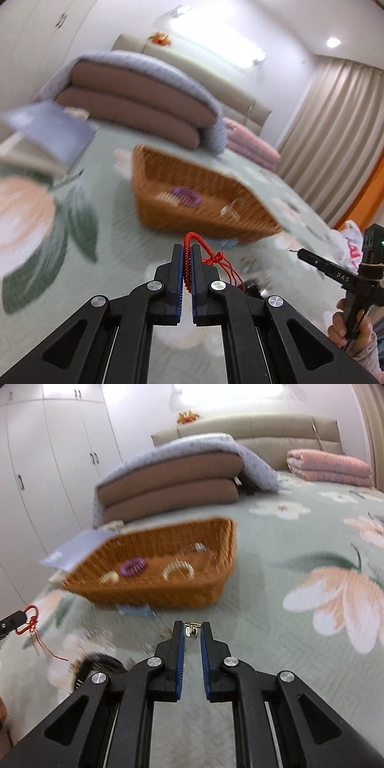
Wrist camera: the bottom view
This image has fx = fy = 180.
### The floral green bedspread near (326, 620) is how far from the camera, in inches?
Roughly 6.4 in.

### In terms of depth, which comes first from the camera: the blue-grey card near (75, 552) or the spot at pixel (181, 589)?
The spot at pixel (181, 589).

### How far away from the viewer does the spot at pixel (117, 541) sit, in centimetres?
Roughly 38.7 cm.

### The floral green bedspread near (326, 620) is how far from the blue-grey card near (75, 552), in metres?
Roughly 0.619 m.

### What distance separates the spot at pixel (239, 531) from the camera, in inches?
Roughly 15.9 in.

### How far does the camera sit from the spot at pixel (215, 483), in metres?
Roughly 0.619 m.

